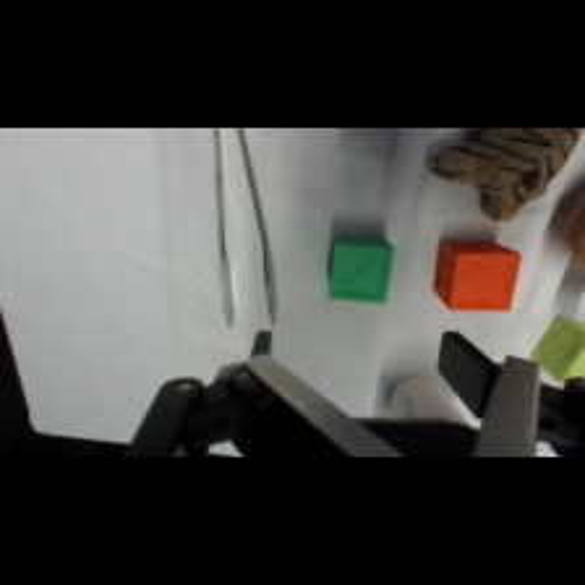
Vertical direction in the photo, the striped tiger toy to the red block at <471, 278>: down.
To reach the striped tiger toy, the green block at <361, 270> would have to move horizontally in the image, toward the right.
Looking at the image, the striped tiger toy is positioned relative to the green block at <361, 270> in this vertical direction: up.
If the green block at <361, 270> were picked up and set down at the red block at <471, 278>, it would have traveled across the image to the right.
